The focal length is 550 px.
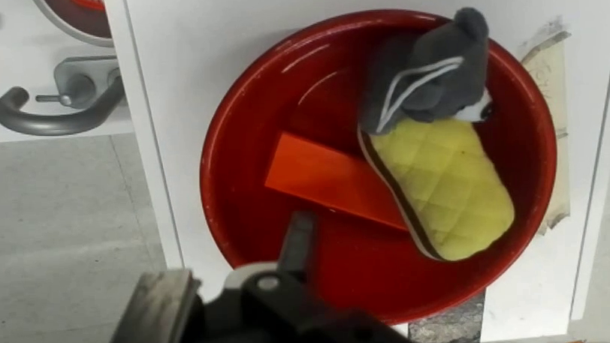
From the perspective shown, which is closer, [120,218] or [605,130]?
[605,130]

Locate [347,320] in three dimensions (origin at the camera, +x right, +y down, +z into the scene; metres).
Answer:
(0.008, 0.026, 0.097)

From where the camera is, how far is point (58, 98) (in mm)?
628

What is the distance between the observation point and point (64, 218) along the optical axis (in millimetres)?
1319

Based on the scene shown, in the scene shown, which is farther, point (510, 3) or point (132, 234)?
point (132, 234)

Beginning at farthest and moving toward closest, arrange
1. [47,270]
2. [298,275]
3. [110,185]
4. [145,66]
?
[47,270] → [110,185] → [145,66] → [298,275]

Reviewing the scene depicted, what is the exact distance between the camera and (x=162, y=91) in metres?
0.286

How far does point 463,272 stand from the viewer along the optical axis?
0.886 feet

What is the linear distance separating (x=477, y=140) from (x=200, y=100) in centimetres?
14.0

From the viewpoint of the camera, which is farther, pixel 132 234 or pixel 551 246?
pixel 132 234

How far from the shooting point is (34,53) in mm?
671

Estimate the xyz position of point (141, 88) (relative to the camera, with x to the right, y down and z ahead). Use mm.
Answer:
(-80, -41, 284)

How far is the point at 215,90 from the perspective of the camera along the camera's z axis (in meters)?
0.285

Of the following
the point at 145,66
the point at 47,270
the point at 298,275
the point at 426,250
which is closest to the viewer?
the point at 298,275

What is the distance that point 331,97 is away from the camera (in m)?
0.281

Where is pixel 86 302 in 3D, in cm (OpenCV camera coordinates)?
(-53.2, 32.1, 143.1)

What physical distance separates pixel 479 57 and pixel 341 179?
0.107 metres

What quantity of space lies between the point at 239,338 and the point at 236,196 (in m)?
0.152

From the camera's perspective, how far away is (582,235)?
32.4 cm

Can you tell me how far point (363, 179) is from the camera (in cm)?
28.0

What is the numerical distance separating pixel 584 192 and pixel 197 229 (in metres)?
0.226

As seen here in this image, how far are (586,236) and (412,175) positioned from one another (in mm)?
155

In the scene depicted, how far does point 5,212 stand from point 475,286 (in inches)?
50.56
